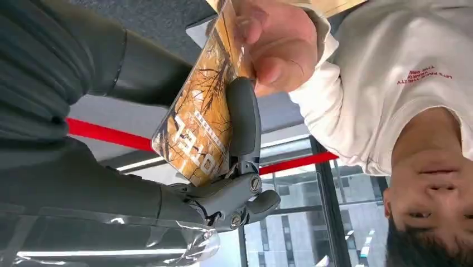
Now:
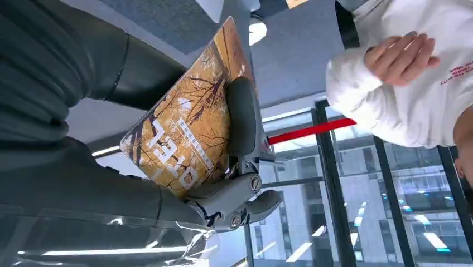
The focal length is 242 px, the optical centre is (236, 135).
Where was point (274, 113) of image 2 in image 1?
[274, 138]
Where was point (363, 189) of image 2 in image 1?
[371, 216]
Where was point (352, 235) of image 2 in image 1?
[357, 266]
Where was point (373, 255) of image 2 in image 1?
out of view
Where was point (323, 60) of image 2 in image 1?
hidden
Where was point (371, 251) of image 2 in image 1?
out of view
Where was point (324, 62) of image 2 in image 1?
hidden
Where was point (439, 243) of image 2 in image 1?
out of view
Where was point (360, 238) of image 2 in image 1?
out of view
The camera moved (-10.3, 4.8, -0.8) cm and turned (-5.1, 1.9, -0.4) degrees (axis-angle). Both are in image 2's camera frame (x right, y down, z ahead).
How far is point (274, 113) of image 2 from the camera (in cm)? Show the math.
In image 1: (274, 138)
Lens distortion: small
Corrected for the turn = (274, 138) rotated by (5.1, -1.9, 0.4) degrees = (266, 117)
Parallax in x = 266 − 274 = -8 px, too small to triangulate
Estimated depth ≈ 371.8 cm
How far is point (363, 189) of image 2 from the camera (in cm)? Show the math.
In image 1: (371, 216)
Lens distortion: small
Corrected for the turn = (371, 216) rotated by (5.1, -1.9, 0.4) degrees = (357, 192)
Parallax in x = 357 − 363 = -6 px, too small to triangulate
Estimated depth ≈ 319.0 cm
